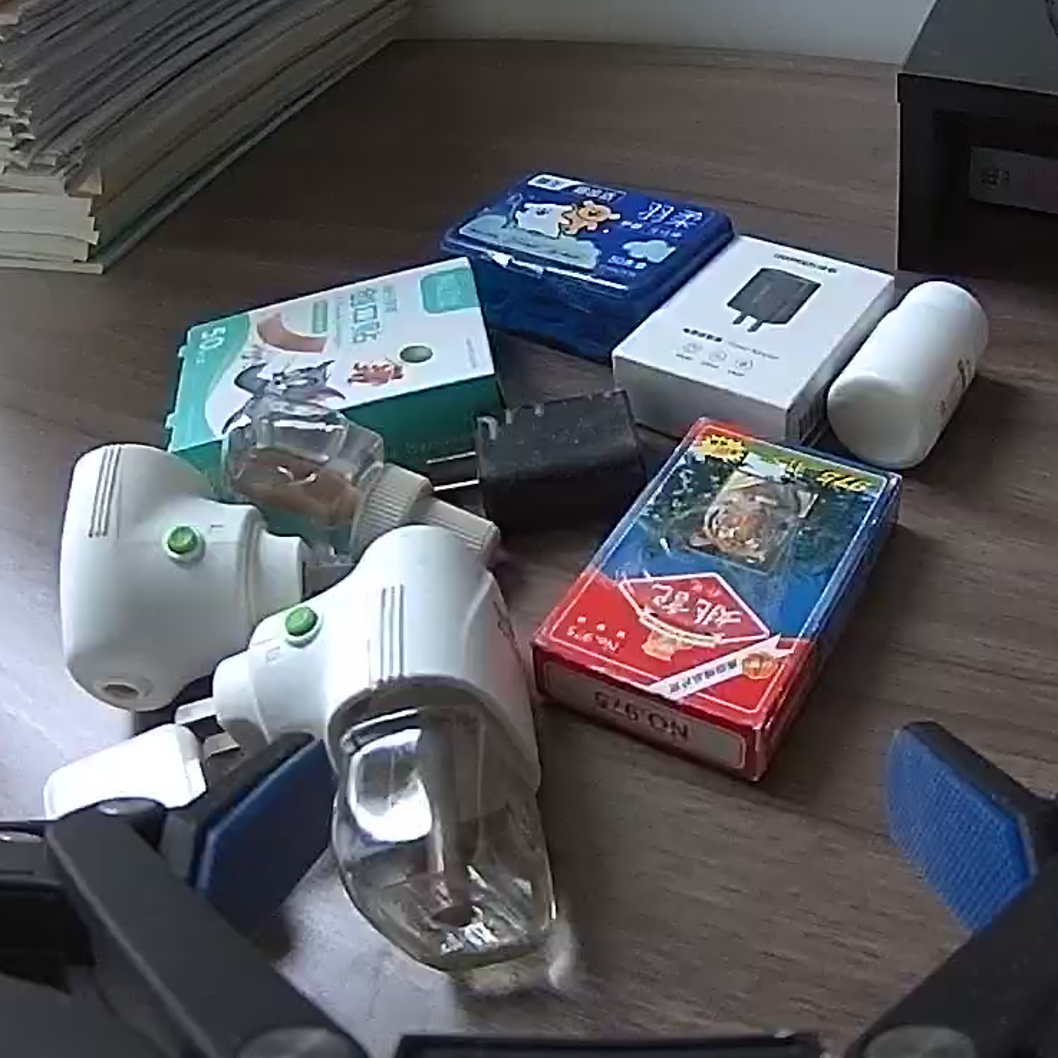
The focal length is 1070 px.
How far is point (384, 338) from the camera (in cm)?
31.7
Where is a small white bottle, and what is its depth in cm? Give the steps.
Position in the image: (907, 372)
Opposite edges: (863, 342), (956, 404)
Span in the image = √((956 − 863)² + (404 − 342)²) = 112 px
Actual span ≈ 3.1 cm
Depth = focal length × actual span ÷ span in the image = 1070 × 3.1 ÷ 112 = 29.6 cm
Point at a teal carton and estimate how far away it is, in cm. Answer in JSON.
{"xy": [389, 353], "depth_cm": 30.9}
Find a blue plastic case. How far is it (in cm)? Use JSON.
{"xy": [573, 261], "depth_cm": 33.4}
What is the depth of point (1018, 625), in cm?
24.9
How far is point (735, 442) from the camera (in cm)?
28.1
